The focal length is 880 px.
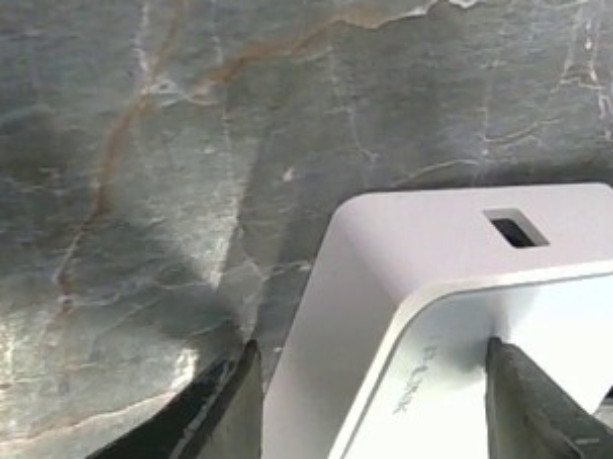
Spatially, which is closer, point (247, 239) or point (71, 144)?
point (71, 144)

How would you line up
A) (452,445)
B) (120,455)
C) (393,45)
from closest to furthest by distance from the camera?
(120,455), (393,45), (452,445)

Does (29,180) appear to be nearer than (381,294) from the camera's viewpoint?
Yes

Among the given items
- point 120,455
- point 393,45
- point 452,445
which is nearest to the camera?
point 120,455

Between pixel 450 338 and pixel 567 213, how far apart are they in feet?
0.12

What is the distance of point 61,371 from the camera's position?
135mm

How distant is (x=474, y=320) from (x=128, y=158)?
6.0 cm

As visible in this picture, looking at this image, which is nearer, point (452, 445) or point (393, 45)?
point (393, 45)

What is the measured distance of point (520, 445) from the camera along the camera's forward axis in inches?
4.11

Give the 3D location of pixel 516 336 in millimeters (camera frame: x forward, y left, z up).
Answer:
(150, -37, -19)

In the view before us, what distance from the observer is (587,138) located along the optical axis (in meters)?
0.16

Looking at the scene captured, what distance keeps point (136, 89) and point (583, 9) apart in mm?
73

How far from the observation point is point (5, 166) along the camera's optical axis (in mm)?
107

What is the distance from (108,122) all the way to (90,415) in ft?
0.19

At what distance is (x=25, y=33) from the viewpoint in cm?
9.7

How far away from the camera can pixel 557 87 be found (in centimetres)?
14.9

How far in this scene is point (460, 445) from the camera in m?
0.17

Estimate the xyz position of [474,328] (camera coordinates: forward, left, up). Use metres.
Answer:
(0.140, -0.027, -0.016)

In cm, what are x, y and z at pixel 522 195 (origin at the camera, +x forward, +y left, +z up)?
(15.7, -4.0, 0.6)

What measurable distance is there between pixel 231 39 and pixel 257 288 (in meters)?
0.05

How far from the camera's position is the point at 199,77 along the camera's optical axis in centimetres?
11.2

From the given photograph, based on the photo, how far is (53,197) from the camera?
0.11 metres

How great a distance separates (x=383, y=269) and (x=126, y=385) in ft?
0.15
